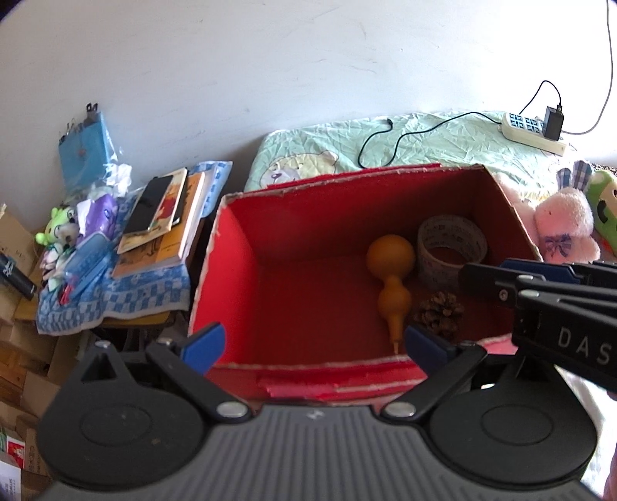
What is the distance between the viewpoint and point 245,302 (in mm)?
319

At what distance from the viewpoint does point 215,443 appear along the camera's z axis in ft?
0.153

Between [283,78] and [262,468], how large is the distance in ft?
2.220

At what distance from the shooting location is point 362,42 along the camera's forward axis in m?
0.484

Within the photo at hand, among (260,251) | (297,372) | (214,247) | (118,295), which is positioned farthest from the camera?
(118,295)

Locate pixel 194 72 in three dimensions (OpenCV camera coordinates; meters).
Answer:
(-0.287, -0.428, 0.524)

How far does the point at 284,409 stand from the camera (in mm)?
60

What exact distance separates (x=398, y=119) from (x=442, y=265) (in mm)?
459

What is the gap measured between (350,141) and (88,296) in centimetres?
64.4

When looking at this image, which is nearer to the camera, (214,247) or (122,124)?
(214,247)

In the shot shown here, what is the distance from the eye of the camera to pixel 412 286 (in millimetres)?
320

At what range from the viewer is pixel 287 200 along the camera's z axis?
302 mm

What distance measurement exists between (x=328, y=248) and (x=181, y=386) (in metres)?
0.305

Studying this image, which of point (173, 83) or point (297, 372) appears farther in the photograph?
point (173, 83)

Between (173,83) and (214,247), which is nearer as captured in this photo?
(214,247)

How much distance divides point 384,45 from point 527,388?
650mm

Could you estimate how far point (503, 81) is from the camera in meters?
0.491

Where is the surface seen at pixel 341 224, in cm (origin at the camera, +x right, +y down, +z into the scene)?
(2.7, -3.7, 33.2)

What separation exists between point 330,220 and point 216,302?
0.155 m

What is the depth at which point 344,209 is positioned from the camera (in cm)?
31.4

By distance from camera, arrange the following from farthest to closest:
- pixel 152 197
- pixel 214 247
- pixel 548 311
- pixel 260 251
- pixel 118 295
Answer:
pixel 152 197
pixel 118 295
pixel 260 251
pixel 214 247
pixel 548 311

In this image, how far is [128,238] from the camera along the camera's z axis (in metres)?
0.484

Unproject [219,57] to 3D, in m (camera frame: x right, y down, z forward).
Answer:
(-0.220, -0.446, 0.504)
